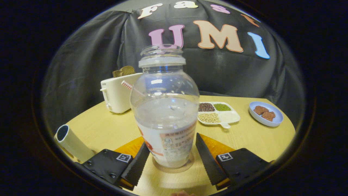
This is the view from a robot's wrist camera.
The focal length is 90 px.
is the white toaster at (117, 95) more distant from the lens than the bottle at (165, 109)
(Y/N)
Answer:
Y
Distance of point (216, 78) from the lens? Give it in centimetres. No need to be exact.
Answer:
around 54 cm
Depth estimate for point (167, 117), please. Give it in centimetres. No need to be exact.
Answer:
around 6 cm
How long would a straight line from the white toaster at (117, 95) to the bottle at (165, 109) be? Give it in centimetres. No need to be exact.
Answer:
around 31 cm
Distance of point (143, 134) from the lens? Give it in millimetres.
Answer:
around 77 mm
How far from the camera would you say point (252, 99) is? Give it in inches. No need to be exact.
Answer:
around 15 in
